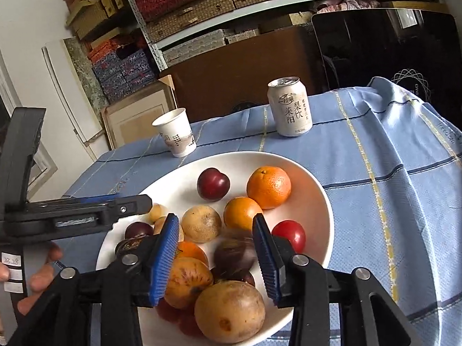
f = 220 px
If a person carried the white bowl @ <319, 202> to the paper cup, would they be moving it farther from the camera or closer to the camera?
farther

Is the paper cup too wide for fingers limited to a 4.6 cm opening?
yes

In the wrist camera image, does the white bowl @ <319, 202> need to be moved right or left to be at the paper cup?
left

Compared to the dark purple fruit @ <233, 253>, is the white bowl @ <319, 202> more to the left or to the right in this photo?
right

